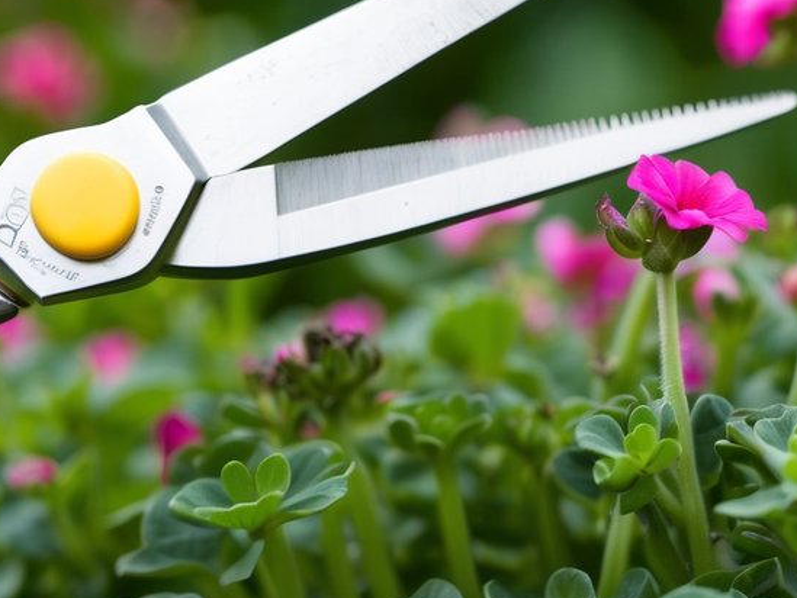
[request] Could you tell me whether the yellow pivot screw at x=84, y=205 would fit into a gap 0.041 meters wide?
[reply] yes
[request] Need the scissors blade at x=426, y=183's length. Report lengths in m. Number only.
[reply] 0.104
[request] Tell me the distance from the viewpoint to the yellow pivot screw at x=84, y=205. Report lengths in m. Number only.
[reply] 0.400
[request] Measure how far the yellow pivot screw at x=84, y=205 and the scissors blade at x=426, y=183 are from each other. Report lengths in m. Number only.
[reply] 0.056
